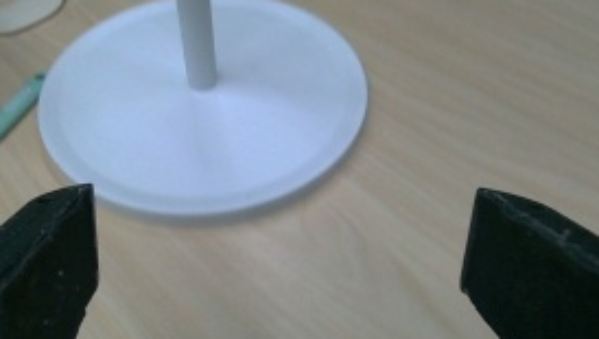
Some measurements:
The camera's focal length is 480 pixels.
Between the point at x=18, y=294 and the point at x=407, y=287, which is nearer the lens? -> The point at x=18, y=294.
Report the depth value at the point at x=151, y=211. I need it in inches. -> 9.3 in.
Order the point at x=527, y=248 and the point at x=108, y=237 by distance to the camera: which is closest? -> The point at x=527, y=248.
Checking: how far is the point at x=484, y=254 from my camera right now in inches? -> 3.7 in.
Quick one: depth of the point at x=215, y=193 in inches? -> 9.8 in.
